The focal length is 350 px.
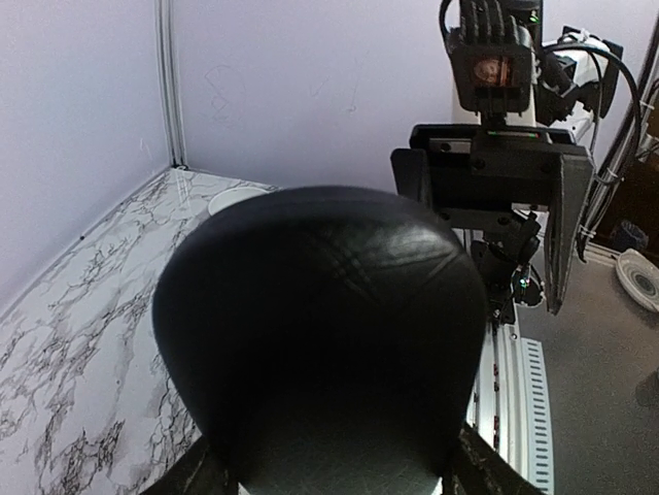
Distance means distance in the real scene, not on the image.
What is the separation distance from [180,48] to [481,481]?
2.959ft

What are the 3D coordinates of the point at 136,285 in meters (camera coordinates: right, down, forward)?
(-0.315, 0.048, 0.488)

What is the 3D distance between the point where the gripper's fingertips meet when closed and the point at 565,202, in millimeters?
146

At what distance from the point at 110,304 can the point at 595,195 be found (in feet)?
3.095

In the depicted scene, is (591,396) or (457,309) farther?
(591,396)

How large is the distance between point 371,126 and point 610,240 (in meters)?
2.590

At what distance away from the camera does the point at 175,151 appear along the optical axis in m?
0.823

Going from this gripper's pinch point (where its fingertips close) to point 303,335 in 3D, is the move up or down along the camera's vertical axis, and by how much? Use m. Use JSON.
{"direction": "up", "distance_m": 0.040}

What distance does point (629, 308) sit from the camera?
0.534 m

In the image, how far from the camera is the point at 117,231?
0.586 meters

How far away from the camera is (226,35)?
0.630 meters

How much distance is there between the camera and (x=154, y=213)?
636 millimetres

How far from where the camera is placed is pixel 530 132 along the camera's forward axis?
17.1 cm

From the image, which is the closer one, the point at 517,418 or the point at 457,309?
the point at 457,309

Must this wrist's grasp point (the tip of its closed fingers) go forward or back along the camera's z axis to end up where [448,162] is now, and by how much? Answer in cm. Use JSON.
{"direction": "forward", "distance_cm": 10.7}

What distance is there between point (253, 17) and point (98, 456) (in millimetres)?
789

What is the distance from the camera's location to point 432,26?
525 millimetres

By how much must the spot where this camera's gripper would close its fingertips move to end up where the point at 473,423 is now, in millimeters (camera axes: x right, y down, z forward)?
(166, 151, 274)

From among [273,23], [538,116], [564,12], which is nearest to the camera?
[538,116]

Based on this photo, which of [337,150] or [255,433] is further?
[337,150]

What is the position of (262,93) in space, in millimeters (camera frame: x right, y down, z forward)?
(-162, -353, 697)

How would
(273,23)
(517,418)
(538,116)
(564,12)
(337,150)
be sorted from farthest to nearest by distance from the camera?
(337,150) > (273,23) > (564,12) > (517,418) > (538,116)

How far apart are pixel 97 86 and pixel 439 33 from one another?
2.181ft

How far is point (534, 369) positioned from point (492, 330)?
0.090 m

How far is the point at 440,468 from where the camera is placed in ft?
0.248

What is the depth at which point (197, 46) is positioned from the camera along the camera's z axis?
65.9cm

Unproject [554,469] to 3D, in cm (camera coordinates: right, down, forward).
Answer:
(26.8, 26.3, 31.3)
